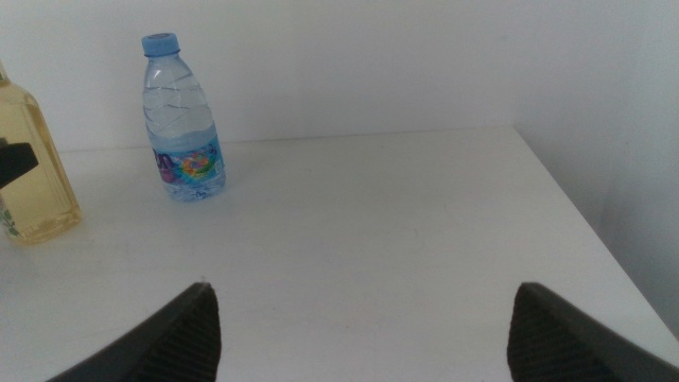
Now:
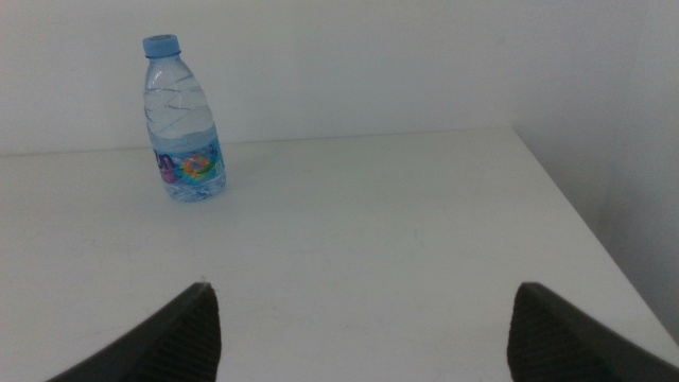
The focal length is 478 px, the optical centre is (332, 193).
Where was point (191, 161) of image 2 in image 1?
[190, 161]
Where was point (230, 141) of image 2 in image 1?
[230, 140]
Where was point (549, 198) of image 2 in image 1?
[550, 197]
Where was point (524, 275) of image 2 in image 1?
[526, 274]
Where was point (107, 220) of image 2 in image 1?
[106, 219]
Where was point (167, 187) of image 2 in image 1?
[166, 186]
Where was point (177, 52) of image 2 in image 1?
[176, 51]
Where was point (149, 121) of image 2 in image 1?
[148, 120]
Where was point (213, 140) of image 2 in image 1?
[213, 139]
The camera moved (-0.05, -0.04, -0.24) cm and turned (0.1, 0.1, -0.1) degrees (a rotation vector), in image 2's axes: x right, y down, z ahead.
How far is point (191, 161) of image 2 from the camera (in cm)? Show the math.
Same point in image 1: (190, 161)
Lens distortion: small
Without the rotation = (190, 161) rotated by (-0.1, -0.1, 0.1) degrees = (189, 162)
Shift in x = 189 - 191 = -2 px, too small to triangulate
Depth: about 49.2 cm
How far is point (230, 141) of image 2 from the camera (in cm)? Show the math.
Same point in image 1: (230, 140)
Lens distortion: small
Without the rotation = (230, 140) rotated by (-0.1, -0.1, 0.1) degrees = (229, 141)
Shift in x = 229 - 230 = -1 px, too small to triangulate
Depth: about 65.1 cm
